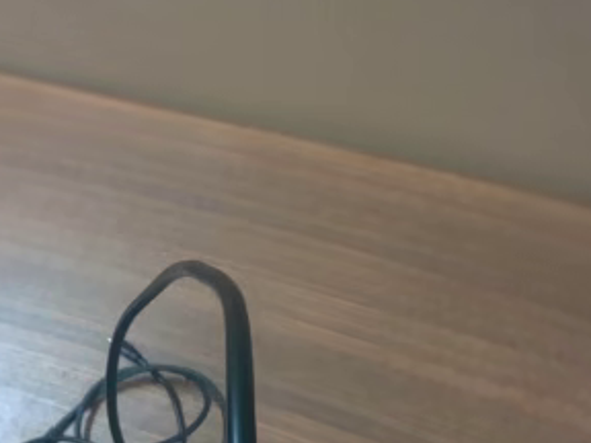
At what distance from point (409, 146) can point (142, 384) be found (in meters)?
0.282

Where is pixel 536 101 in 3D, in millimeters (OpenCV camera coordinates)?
(165, -82, 480)

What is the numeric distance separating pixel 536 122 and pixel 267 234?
20.9 centimetres

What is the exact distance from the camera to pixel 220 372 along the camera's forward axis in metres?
0.435

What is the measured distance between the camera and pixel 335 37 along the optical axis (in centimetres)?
49.4

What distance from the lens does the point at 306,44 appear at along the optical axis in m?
0.505

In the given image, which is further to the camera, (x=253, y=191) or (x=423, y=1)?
(x=253, y=191)

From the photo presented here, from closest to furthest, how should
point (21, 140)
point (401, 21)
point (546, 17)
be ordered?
point (546, 17) → point (401, 21) → point (21, 140)

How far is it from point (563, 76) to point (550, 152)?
0.225 ft

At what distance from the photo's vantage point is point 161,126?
58.0cm

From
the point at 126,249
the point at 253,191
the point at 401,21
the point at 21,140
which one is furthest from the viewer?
the point at 21,140

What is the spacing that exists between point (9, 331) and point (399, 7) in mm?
351

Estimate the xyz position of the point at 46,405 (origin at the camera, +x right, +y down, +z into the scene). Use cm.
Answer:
(-16.5, 12.1, 42.2)

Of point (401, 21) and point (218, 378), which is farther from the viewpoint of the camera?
point (401, 21)

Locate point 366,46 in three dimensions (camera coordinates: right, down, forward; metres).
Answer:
(0.049, -0.125, 0.490)

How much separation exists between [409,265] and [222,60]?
223 millimetres

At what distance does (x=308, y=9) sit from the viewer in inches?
18.99

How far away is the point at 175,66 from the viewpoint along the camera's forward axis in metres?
0.567

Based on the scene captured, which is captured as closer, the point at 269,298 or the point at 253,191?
the point at 269,298

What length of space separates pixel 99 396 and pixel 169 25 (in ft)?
0.968

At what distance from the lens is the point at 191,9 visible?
51.6cm

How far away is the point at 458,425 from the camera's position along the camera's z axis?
0.413 meters

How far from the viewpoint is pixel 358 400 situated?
0.423 meters
